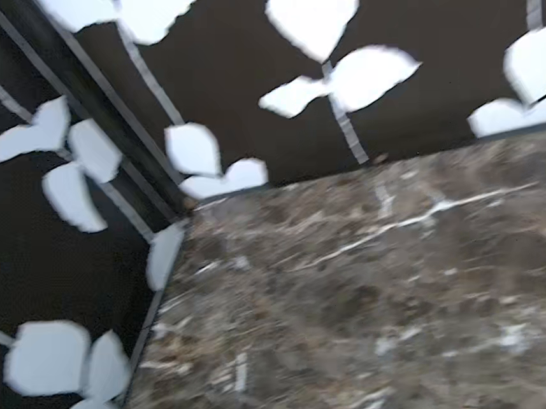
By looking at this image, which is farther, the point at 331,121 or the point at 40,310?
the point at 331,121

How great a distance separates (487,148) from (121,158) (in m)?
0.461

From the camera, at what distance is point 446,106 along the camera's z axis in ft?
1.647

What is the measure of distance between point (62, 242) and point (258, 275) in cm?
21.0

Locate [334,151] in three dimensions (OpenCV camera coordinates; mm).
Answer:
(88, -69, 584)

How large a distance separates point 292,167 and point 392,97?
17.7cm

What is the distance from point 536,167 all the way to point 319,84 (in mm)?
263

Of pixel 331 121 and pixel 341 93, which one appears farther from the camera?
pixel 331 121

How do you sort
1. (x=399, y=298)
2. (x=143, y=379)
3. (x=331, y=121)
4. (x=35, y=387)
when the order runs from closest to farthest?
(x=399, y=298)
(x=35, y=387)
(x=143, y=379)
(x=331, y=121)

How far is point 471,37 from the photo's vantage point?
430mm

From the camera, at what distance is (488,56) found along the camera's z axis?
17.41 inches

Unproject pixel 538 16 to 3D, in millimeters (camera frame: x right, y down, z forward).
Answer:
(273, -182, 397)

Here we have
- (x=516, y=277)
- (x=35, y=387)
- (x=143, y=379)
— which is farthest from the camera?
(x=143, y=379)

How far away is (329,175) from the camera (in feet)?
2.004

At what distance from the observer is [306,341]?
16.84 inches

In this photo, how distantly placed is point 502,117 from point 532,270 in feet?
0.698

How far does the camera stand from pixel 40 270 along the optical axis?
482 mm

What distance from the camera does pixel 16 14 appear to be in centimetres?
48.0

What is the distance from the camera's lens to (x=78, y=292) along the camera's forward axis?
20.19 inches

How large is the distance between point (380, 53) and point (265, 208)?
237 mm

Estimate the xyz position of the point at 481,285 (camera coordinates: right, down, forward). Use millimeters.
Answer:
(196, 71, 376)

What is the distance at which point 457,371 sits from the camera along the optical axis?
1.120 ft

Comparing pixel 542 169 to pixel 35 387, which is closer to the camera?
pixel 542 169
